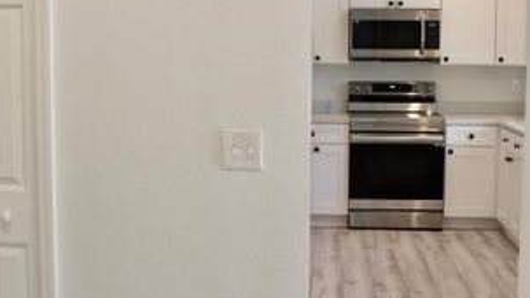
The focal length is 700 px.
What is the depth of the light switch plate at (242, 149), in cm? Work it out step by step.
Opposite edges: (242, 128), (242, 170)
Real span ≈ 13.1 cm
Span in pixels = 170 − 128 = 42 px
Depth = focal length × real span / span in pixels = 700 × 13.1 / 42 = 218.3 cm
